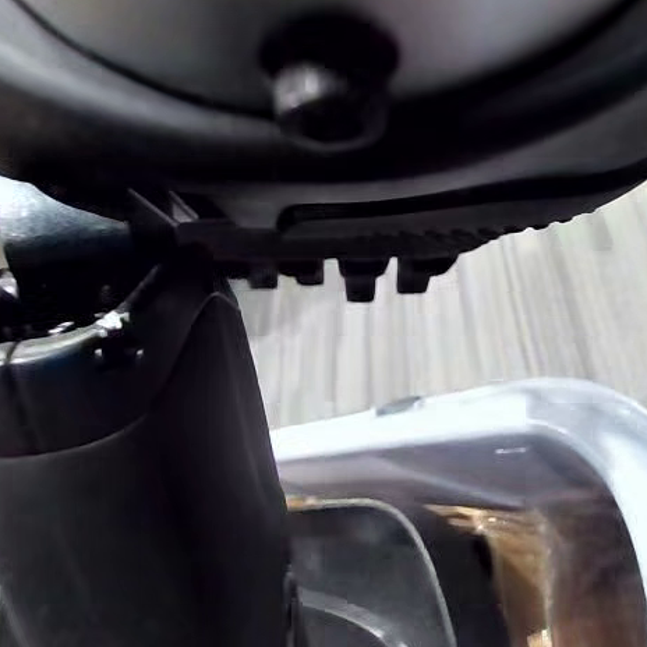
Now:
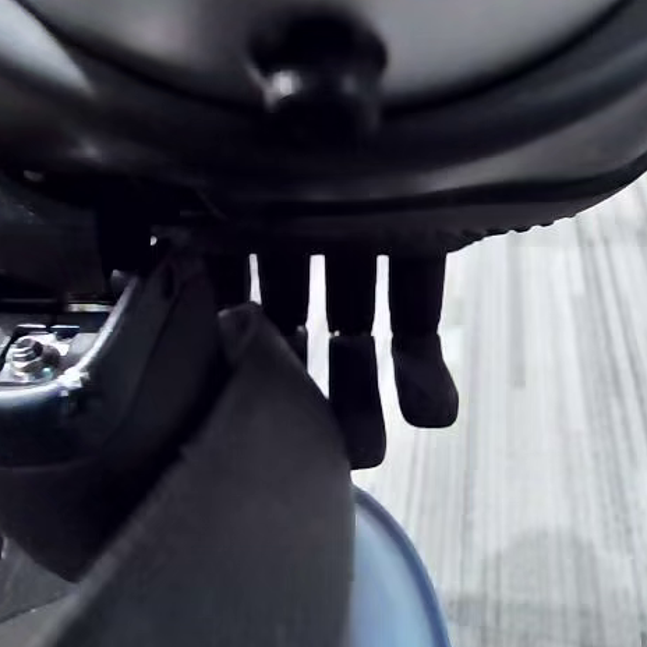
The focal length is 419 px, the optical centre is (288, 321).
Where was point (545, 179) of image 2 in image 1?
on the gripper
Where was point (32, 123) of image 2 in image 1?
on the gripper
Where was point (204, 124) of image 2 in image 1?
moved
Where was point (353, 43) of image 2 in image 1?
on the gripper
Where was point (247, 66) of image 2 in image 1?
on the gripper
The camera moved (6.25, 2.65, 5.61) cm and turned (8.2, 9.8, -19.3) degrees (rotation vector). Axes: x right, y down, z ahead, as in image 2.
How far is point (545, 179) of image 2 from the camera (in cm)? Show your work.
In image 1: it moves with the camera, so can't triangulate
Depth ≈ 6.0 cm
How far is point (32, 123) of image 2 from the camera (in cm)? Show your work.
In image 1: it moves with the camera, so can't triangulate
Depth ≈ 5.0 cm
